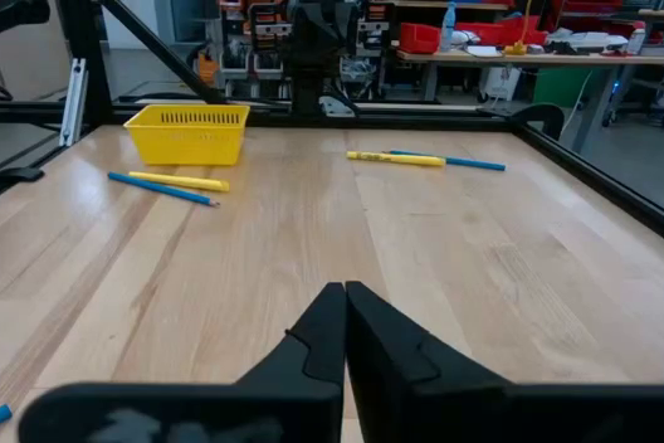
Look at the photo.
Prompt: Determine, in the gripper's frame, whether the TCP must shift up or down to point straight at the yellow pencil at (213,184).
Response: down

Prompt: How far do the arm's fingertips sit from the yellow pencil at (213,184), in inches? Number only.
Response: 15.5

